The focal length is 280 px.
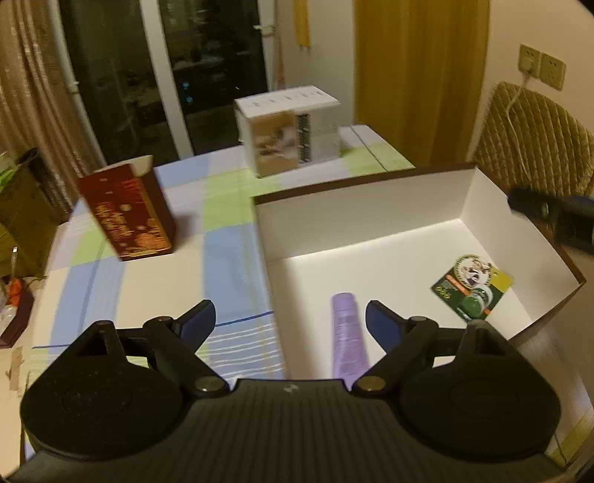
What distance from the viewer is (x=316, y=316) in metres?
0.329

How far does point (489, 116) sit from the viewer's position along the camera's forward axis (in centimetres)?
64.3

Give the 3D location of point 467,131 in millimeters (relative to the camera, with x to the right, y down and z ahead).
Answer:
(643, -384, 804)

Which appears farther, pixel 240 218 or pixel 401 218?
pixel 240 218

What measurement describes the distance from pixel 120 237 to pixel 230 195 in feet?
0.729

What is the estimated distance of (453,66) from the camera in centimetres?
61.5

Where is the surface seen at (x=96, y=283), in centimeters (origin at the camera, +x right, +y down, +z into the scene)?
(-33.2, 7.9, 38.4)

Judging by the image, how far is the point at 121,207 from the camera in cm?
34.2

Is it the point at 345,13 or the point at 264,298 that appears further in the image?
the point at 345,13

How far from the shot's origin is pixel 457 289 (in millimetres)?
326

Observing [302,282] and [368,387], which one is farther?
[302,282]

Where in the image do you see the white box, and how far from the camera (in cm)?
[390, 237], 40.6 cm

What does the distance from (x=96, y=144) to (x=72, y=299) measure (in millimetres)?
1544

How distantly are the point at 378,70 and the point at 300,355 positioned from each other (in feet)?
2.214

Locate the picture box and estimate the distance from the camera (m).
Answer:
(290, 130), 0.493 m

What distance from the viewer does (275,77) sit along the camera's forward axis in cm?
131.4

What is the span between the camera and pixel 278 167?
1.778ft

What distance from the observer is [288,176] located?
0.544 m

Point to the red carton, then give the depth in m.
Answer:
[126,211], 0.349 m

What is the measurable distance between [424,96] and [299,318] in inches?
28.78
